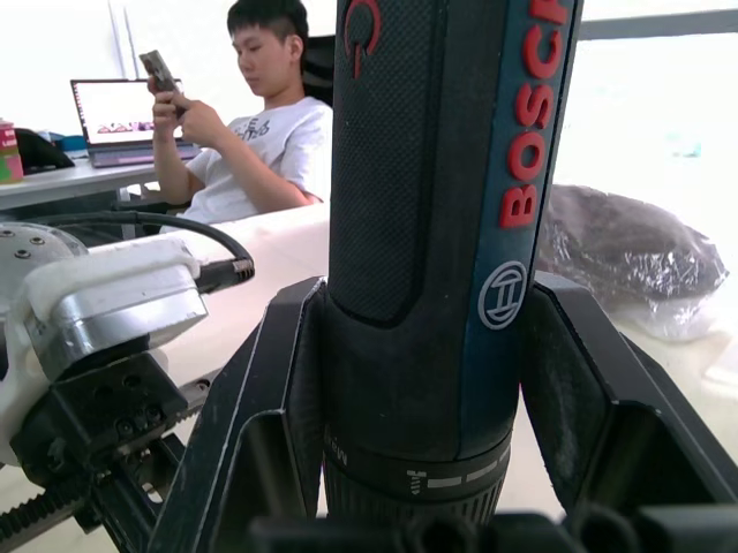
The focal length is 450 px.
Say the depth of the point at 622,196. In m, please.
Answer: It's about 0.43 m away.
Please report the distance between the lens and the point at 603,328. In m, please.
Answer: The point at 603,328 sits about 0.07 m away.
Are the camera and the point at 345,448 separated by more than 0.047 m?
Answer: Yes.
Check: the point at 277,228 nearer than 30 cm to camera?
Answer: No.
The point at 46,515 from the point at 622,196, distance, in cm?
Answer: That's roughly 48 cm.
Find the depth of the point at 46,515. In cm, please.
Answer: 13 cm or so.
